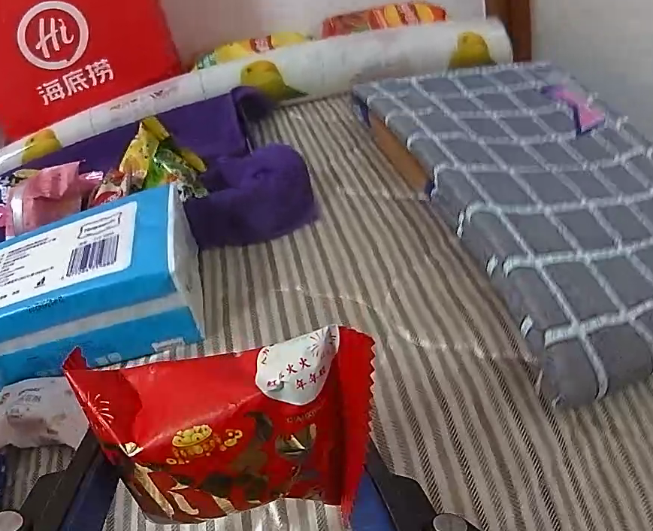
Let me know whether pixel (4, 262) is farther from the camera than 5in. Reply YES or NO. YES
Let me know whether pixel (540, 374) is farther from the camera than 3.3in. Reply YES or NO. YES
Let me know whether pixel (74, 238) is farther from the camera than 12in. Reply YES or NO. NO
